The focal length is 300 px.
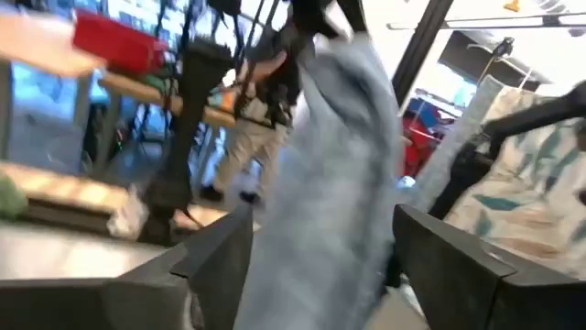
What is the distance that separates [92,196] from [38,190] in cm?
8.7

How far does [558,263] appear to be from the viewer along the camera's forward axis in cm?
143.3

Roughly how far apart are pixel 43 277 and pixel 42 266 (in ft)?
0.076

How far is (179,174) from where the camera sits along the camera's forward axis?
0.545 m

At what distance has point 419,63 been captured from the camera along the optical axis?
2.176 ft

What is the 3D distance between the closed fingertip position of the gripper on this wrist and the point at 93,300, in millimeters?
82

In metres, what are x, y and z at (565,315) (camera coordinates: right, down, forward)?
(0.041, 0.023, 0.045)

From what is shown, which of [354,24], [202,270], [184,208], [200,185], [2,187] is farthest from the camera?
[200,185]

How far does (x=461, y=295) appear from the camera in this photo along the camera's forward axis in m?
0.069

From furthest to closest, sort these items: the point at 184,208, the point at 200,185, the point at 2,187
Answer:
the point at 200,185
the point at 184,208
the point at 2,187

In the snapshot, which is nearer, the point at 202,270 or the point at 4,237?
the point at 202,270

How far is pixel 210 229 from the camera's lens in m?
0.084

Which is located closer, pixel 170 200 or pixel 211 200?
pixel 170 200

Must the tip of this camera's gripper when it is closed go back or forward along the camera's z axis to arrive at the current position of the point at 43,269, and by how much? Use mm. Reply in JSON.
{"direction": "forward", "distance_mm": 340}

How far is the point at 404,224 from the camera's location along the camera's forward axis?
9.7 centimetres

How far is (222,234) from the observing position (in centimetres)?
8.0

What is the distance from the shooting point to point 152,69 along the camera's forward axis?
5.648 feet

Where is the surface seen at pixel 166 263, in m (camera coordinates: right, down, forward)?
(-0.028, 0.021, 0.064)

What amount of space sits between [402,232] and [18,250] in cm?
60.0

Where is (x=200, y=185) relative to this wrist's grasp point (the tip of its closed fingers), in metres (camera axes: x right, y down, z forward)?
(-0.773, 0.123, 2.280)

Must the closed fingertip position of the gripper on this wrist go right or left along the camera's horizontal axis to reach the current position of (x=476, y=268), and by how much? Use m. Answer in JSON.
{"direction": "right", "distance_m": 0.029}

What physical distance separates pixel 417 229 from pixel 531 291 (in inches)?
1.47

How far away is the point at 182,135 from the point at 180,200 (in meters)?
0.126

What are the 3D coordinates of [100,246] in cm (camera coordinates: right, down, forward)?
(-35.6, 14.2, 53.5)

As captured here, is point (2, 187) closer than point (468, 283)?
No

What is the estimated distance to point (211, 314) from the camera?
69 millimetres
